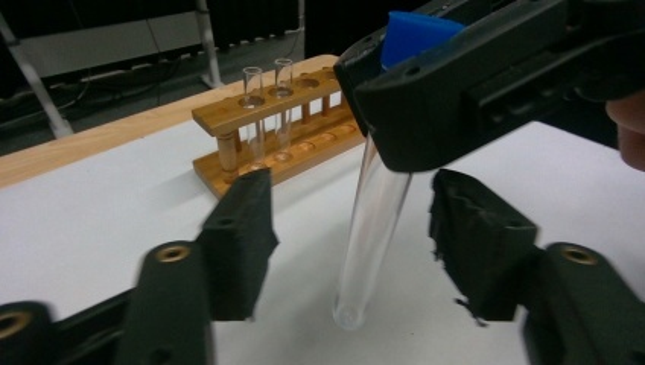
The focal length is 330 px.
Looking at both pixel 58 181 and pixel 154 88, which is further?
pixel 154 88

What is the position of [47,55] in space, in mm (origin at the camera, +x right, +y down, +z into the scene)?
(-1104, -515, 1319)

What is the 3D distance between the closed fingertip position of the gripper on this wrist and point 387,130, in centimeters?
4.7

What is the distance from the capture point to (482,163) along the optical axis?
1.200 ft

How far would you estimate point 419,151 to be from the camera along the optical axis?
0.07 m

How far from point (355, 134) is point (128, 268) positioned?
0.25 meters

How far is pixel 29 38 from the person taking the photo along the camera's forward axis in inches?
49.59

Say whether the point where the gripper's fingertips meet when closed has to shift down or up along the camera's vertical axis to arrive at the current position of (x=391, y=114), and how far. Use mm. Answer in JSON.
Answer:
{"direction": "up", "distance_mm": 21}

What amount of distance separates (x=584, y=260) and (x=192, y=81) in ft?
6.86

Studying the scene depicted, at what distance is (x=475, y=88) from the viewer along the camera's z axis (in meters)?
0.06

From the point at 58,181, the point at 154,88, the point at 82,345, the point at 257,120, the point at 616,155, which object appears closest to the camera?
the point at 82,345

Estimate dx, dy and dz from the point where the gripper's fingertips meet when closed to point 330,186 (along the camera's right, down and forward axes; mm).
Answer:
(-1, -5, 215)

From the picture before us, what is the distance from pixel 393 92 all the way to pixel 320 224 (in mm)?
233

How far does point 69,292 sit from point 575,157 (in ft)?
1.67

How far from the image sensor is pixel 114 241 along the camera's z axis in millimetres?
269

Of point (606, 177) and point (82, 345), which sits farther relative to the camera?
point (606, 177)

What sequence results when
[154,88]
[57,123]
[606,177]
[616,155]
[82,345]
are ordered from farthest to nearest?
[154,88], [57,123], [616,155], [606,177], [82,345]

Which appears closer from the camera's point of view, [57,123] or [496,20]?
[496,20]

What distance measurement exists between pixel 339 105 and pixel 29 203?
1.095ft

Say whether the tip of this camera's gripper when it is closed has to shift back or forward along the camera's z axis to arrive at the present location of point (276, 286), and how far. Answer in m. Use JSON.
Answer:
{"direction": "forward", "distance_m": 0.129}

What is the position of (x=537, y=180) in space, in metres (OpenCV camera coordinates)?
(0.227, -0.003, 0.347)

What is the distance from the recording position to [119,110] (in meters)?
1.63

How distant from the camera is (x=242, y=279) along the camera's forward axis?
0.08 meters

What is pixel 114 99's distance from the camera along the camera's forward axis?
169.8 centimetres

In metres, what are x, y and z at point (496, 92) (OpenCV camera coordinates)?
(0.034, -0.018, 0.063)

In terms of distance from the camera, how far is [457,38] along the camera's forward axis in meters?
0.07

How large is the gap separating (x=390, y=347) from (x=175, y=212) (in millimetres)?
210
